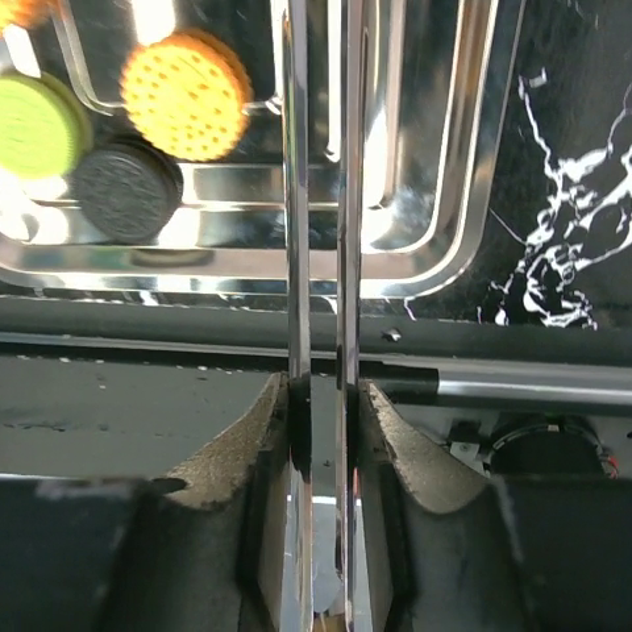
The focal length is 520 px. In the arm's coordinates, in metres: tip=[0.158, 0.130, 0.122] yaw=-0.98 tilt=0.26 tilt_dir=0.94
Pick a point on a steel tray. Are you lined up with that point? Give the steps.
Steel tray: pixel (441, 53)
Spot straight below the gripper: (350, 220)
Gap right in the picture ≈ 0.034 m
Gap up in the picture ≈ 0.071 m
Picture right, in the arm's axes = (cos(yaw), sin(yaw)) = (cos(-0.98), sin(-0.98)) = (0.557, -0.830)
Picture up, in the arm's axes = (-sin(yaw), cos(yaw)) = (0.830, 0.557)
Move = gap right * picture right + gap up * picture up = 0.034 * (0.557, -0.830) + 0.071 * (0.830, 0.557) = (0.078, 0.011) m
Goal = tip + move = (0.158, 0.130) + (0.078, 0.011) = (0.236, 0.141) m
Length of the move = sqrt(0.078^2 + 0.011^2) = 0.079 m
Lined up (within 0.02 m)? 0.079 >= 0.02, so no
